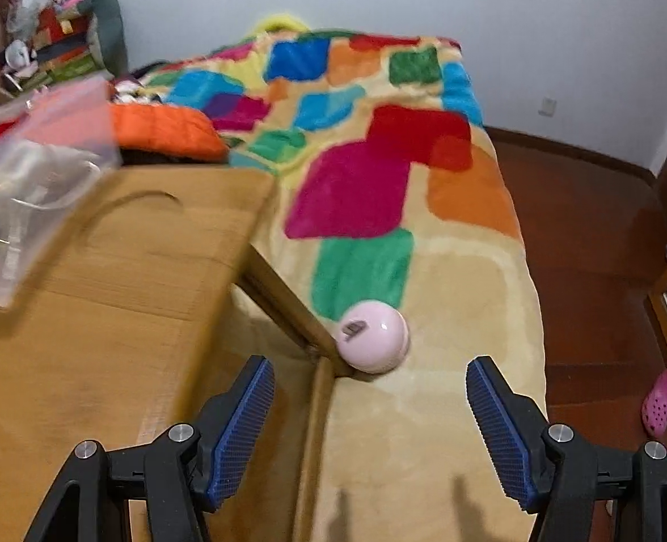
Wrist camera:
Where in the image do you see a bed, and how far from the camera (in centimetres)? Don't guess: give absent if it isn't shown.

<431, 438>, 23.2cm

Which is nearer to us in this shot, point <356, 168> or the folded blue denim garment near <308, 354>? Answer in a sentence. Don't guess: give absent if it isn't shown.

absent

